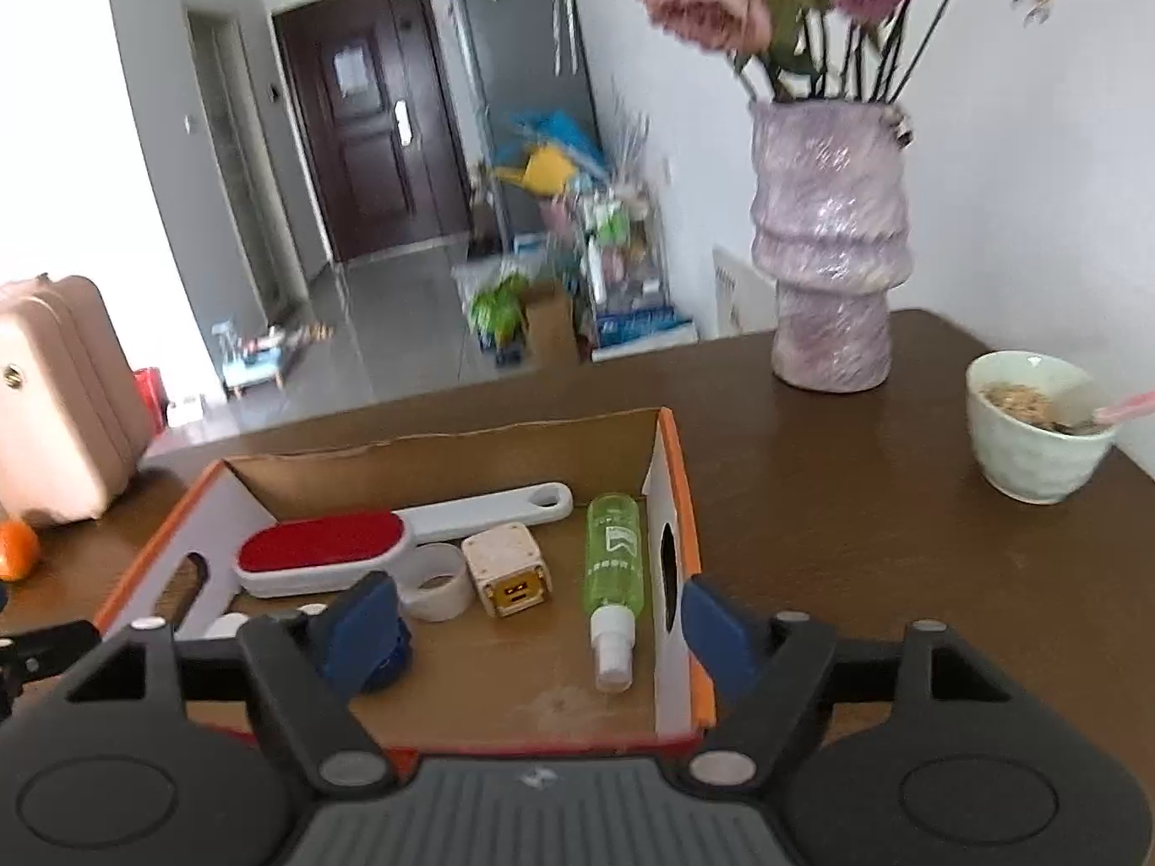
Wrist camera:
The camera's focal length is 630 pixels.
So that the arms' paths don't cross, which object should the left-hand arm in the image handle, the purple vase or the green spray bottle near (612, 570)?
the green spray bottle
If the purple vase were exchanged with the beige cube near (507, 570), would the purple vase have to travel rightward in the camera's view?
no
In top-left-origin pixel coordinates, would checking whether the y of the green spray bottle near (612, 570) exceeds the y of the purple vase return true?
yes
Which is nearer to bumping into the top border of the picture: the green spray bottle near (612, 570) or the purple vase?
the purple vase
